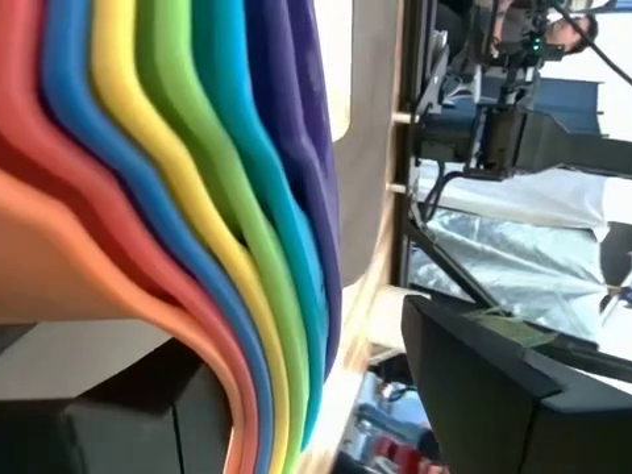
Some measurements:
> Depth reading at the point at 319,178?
Around 3.4 inches.
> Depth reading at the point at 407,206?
Around 25.2 inches.
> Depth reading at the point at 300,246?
Around 3.4 inches.
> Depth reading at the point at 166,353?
Around 2.8 inches.
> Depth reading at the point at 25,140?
Around 2.3 inches.
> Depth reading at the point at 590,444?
Around 2.0 inches.
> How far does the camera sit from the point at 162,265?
The point at 162,265 sits about 2.8 inches away.
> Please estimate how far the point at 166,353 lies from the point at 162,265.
roughly 0.6 inches
